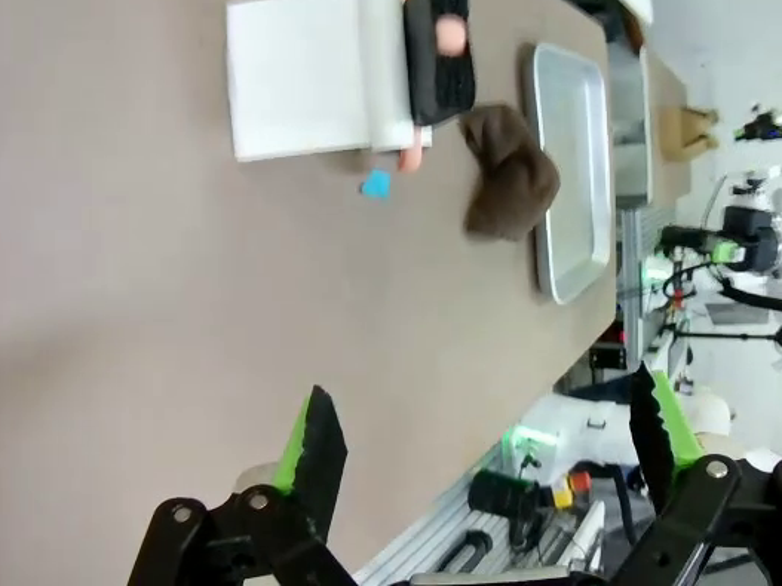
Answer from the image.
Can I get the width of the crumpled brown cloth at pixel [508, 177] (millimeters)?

87 millimeters.

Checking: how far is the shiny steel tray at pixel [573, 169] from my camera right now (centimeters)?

83.4 centimeters.

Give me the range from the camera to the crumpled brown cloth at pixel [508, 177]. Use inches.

22.1 inches.

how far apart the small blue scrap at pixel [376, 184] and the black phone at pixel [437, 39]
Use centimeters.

19.1 centimeters.

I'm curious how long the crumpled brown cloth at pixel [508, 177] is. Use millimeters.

144 millimeters.

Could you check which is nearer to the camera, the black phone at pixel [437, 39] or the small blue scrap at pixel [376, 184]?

The black phone.

